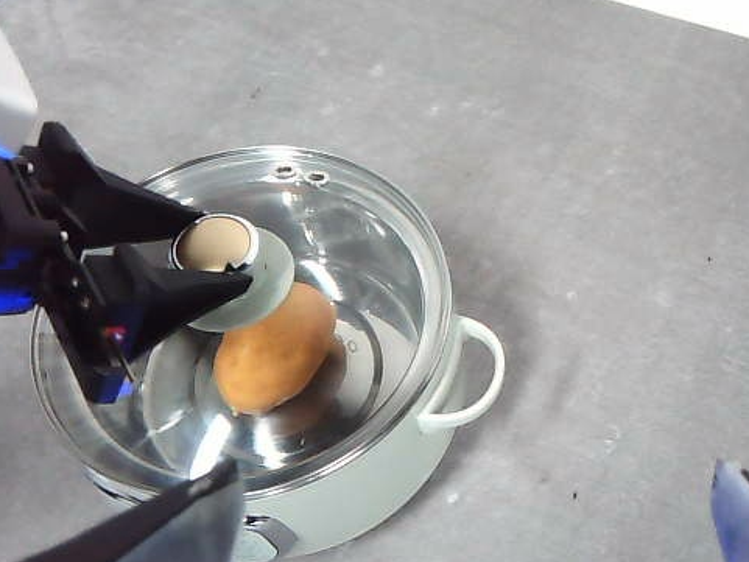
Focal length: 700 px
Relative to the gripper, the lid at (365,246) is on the left.
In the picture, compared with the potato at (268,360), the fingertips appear lower.
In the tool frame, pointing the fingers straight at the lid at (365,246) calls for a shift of 8cm left and 4cm down.
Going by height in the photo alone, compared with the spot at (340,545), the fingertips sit higher.
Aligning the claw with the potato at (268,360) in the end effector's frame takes 13cm left and 9cm down.
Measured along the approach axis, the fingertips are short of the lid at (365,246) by 35cm.
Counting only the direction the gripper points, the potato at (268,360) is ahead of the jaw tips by 28cm.
